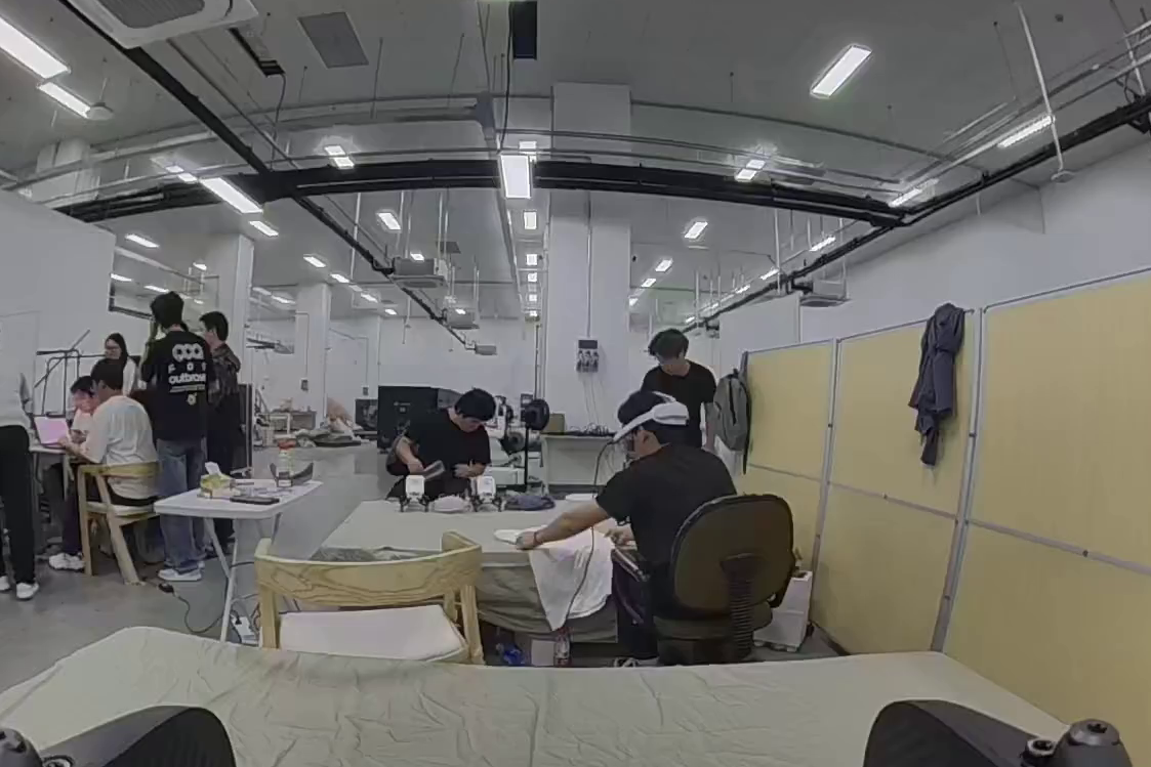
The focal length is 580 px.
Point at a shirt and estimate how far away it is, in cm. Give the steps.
Position in the image: (656, 493)
Edges: (632, 528), (704, 450)
Size in pixels = sqrt((704 - 632)^2 + (528 - 450)^2) = 106 px
True size: about 34.5 cm
Depth = focal length * true size / size in pixels = 580 * 34.5 / 106 = 188.8 cm
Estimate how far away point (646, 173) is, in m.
6.124
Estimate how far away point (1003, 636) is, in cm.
126.9
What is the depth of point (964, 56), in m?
4.517
